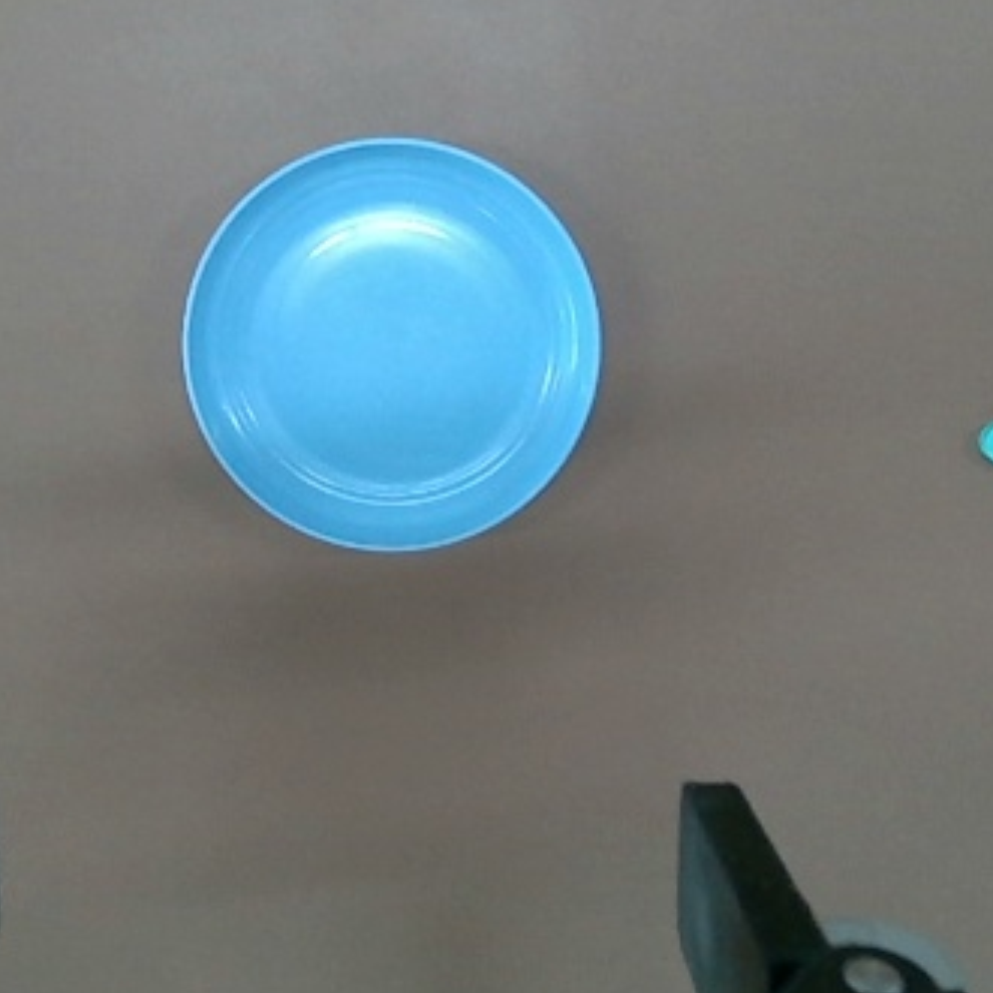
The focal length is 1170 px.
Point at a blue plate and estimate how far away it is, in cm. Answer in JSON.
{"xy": [392, 347], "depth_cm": 56.9}
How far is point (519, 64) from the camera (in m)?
0.555
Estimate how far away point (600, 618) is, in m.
0.597
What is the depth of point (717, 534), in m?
0.592
